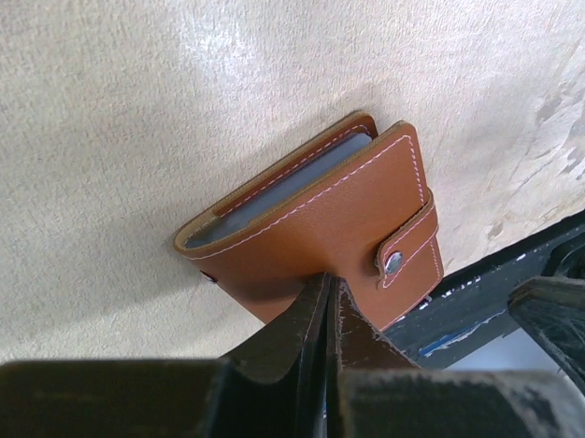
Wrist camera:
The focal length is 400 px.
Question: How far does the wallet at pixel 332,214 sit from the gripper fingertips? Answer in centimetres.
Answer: 4 cm

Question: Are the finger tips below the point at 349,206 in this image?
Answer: yes

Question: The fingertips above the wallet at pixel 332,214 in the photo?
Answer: no

